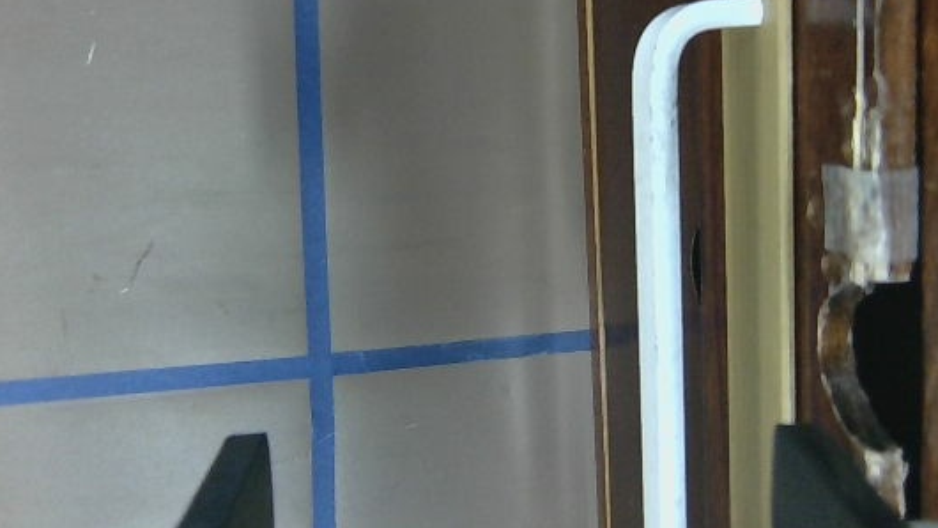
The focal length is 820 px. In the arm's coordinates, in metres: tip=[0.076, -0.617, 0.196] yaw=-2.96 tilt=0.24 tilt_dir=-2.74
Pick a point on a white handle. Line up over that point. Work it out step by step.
White handle: at (662, 43)
Going straight down, the gripper lands at: (379, 260)
Offset right in the picture ~ 0.051 m
Offset up in the picture ~ 0.080 m
Picture right, in the arm's axes = (cos(yaw), sin(yaw)) = (cos(-2.96), sin(-2.96)) = (-0.984, -0.181)
Picture up, in the arm's axes = (-sin(yaw), cos(yaw)) = (0.181, -0.984)
Move = offset right * picture right + offset up * picture up = 0.051 * (-0.984, -0.181) + 0.080 * (0.181, -0.984) = (-0.036, -0.088) m
Goal = tip + move = (0.076, -0.617) + (-0.036, -0.088) = (0.040, -0.705) m
Length of the move = sqrt((-0.036)**2 + (-0.088)**2) = 0.095 m
Lined up to begin with (within 0.02 m)? 0.095 >= 0.02, so no
